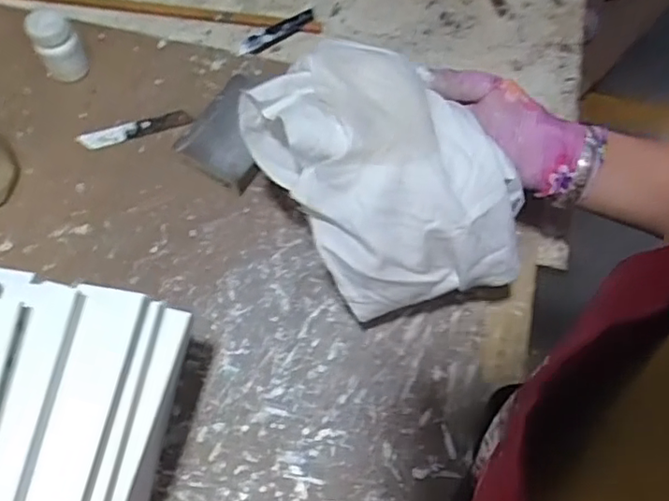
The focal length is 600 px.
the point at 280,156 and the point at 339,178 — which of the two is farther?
the point at 280,156

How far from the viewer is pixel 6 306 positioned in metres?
0.328

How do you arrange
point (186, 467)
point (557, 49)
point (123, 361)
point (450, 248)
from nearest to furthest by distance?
point (123, 361), point (450, 248), point (186, 467), point (557, 49)

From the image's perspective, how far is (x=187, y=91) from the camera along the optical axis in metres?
0.613

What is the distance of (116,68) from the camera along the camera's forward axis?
617mm

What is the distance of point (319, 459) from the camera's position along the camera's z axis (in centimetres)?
45.8

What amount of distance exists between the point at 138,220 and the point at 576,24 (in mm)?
490

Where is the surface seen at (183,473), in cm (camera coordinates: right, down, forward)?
(-11.2, 16.6, 45.5)

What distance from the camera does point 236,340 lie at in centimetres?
49.7

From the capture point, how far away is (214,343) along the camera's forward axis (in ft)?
1.624

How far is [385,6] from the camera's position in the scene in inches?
25.68

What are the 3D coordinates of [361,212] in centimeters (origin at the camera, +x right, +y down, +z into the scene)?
(1.8, -2.5, 40.4)

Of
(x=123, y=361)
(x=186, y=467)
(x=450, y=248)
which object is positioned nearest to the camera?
(x=123, y=361)

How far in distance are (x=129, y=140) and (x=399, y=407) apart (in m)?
0.352

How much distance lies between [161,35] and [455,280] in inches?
16.63

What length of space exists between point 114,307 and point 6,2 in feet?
1.573

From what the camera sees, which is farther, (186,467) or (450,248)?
(186,467)

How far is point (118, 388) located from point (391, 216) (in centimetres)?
20.4

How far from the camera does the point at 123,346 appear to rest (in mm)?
374

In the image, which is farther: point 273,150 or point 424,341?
point 424,341

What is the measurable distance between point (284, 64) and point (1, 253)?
31.7cm

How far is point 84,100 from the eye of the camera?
23.69 inches

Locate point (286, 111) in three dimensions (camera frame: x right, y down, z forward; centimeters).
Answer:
(-3.2, -9.4, 40.8)
